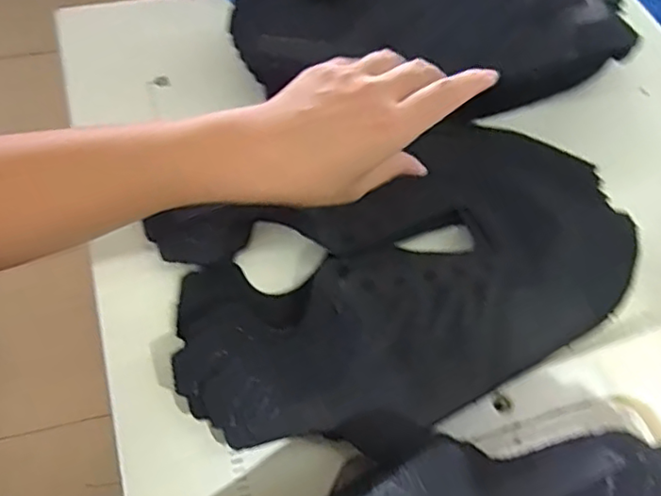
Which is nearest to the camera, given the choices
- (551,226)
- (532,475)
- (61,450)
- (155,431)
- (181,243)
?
(532,475)

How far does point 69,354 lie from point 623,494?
3.130ft

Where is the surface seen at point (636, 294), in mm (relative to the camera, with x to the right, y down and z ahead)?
(207, 32, 436)

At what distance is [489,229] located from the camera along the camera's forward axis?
16.43 inches

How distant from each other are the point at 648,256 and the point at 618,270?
0.034m

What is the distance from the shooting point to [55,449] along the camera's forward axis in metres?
1.082

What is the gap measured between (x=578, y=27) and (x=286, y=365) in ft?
1.053

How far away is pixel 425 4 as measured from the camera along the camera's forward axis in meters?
0.465

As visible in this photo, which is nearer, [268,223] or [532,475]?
[532,475]

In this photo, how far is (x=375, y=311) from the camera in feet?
1.233

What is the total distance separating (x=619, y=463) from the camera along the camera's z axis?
0.270 meters

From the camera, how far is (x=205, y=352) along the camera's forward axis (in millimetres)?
353

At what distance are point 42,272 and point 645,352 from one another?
824 millimetres

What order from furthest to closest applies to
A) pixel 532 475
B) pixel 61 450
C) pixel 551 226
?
pixel 61 450 > pixel 551 226 > pixel 532 475

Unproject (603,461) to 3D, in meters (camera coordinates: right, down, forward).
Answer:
(0.117, 0.092, 0.273)

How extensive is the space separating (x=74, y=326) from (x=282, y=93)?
0.811 m

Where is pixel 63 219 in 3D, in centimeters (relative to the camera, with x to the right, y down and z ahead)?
(-14.5, -1.6, 32.0)

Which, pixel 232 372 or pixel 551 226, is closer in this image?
pixel 232 372

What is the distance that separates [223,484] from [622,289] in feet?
0.958

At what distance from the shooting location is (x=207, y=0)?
539mm

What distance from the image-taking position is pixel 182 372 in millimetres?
344

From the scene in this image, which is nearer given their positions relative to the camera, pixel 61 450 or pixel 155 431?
pixel 155 431

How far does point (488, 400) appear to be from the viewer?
0.367 metres
